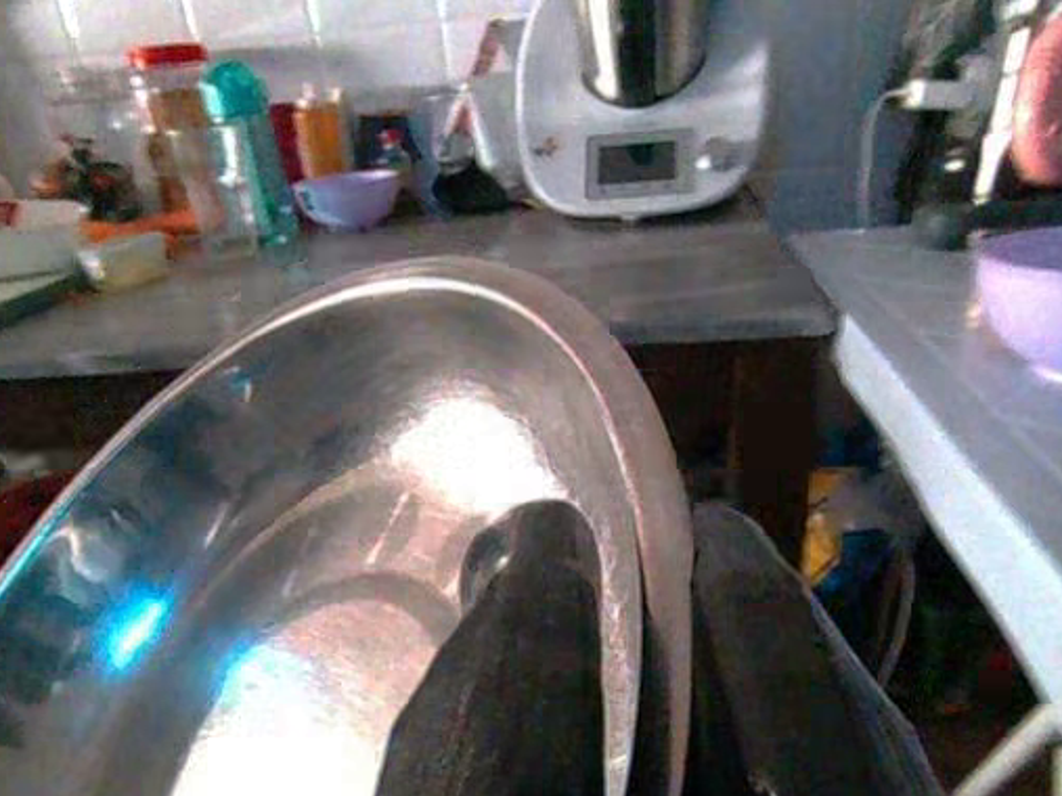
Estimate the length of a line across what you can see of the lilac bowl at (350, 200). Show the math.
Physical size ~ 12.0 cm
Endpoints: (298, 200), (394, 200)
Size in pixels = 394 - 298 = 96 px
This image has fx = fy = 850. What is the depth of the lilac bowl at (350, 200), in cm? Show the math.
Depth = focal length * physical size / size in pixels = 850 * 12.0 / 96 = 106.2 cm
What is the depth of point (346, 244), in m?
1.01
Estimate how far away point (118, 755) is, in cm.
17.6
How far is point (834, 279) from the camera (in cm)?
67.0
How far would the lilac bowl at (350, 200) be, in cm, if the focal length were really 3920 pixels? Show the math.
Depth = focal length * physical size / size in pixels = 3920 * 12.0 / 96 = 490.0 cm
